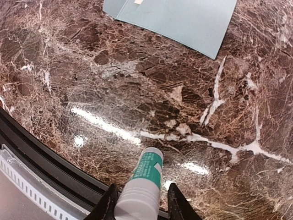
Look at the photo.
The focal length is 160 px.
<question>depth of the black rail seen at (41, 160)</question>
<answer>0.179m.</answer>
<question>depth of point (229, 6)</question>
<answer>0.124m.</answer>
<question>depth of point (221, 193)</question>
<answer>0.145m.</answer>
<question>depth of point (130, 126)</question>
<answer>0.155m.</answer>
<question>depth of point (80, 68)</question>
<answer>0.159m.</answer>
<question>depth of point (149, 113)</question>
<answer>0.151m.</answer>
